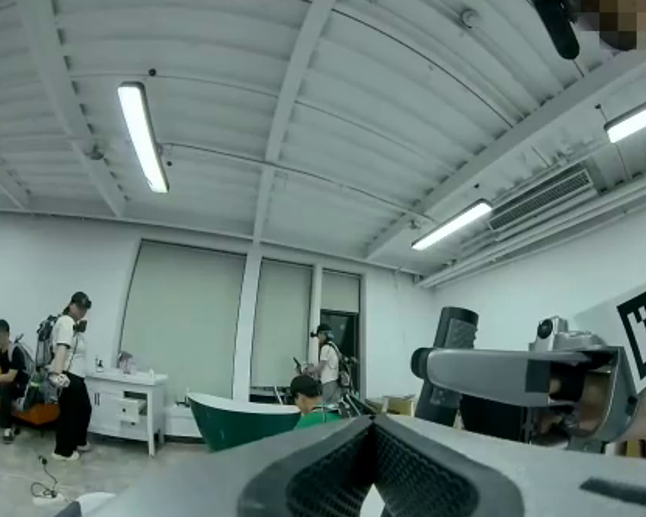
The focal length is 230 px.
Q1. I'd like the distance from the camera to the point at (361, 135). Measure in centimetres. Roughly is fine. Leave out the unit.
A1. 197

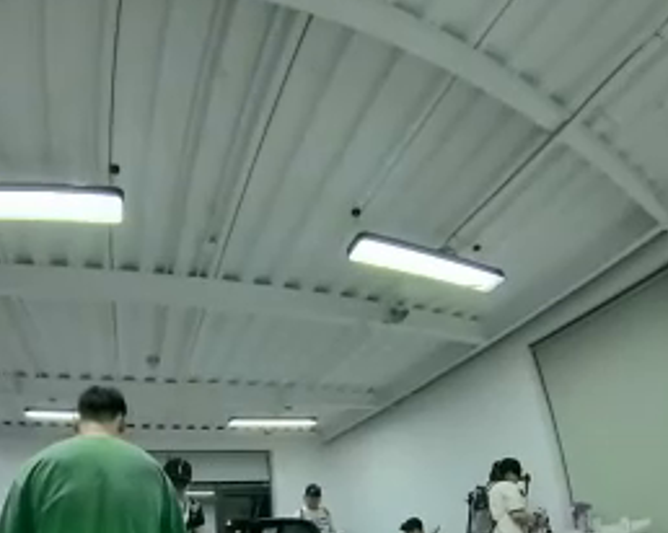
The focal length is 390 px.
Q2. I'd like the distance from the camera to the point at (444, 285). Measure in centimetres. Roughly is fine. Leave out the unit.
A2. 342

